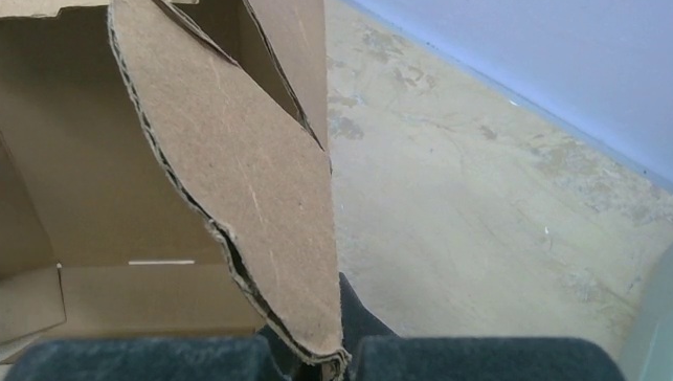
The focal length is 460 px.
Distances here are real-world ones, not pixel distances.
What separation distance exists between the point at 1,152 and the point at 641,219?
58.9 cm

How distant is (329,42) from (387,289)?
0.361m

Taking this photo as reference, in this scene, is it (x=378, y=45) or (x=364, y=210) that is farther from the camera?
(x=378, y=45)

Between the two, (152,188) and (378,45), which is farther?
(378,45)

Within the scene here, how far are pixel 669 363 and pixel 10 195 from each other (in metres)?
0.468

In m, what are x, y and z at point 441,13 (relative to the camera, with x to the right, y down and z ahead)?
(0.142, -0.241, 0.614)

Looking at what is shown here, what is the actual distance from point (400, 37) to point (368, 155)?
22.5 centimetres

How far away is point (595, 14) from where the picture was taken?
487 mm

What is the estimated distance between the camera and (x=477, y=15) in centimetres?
58.1

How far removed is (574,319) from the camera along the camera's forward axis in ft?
1.331

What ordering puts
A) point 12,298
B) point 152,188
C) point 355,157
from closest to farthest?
1. point 152,188
2. point 12,298
3. point 355,157

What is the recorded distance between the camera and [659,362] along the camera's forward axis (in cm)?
26.7

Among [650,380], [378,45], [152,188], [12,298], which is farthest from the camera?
[378,45]

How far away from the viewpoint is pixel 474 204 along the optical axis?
0.474 meters

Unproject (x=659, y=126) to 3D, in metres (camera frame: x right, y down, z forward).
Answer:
(0.360, -0.072, 0.503)

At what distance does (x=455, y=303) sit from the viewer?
410 mm

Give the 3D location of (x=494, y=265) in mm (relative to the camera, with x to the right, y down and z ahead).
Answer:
(150, 71, 434)

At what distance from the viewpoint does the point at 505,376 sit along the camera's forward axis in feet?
0.109

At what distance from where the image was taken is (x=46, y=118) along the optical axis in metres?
0.321

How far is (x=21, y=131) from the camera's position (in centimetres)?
32.6

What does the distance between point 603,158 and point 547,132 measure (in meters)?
0.067

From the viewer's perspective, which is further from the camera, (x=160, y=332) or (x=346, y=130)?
(x=346, y=130)

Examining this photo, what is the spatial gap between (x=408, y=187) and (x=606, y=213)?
209 millimetres
